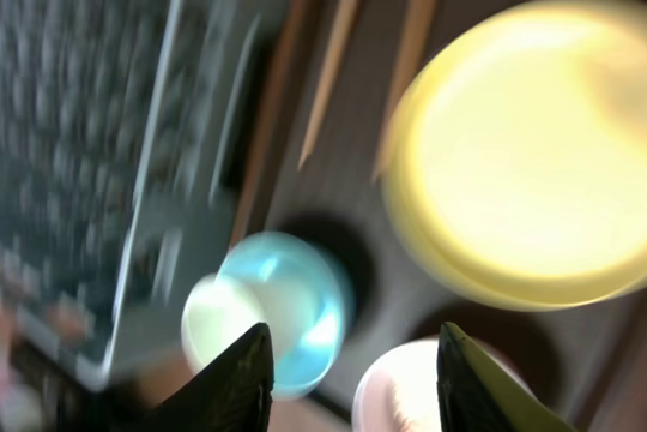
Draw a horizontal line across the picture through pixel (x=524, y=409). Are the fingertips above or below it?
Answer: Above
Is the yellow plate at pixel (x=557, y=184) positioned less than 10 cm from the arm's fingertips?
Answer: No
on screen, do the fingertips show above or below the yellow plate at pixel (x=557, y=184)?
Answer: Below
